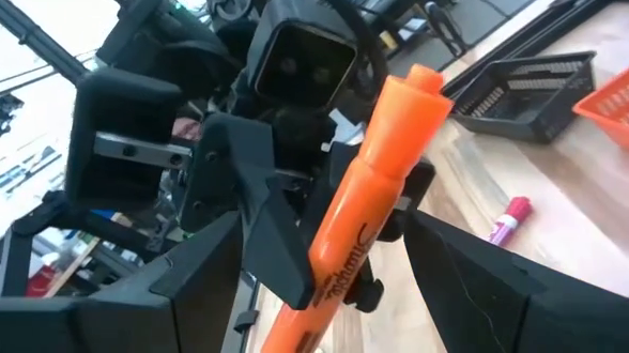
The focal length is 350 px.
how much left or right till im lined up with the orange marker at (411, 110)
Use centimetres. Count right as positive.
+2.0
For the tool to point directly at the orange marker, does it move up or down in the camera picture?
up
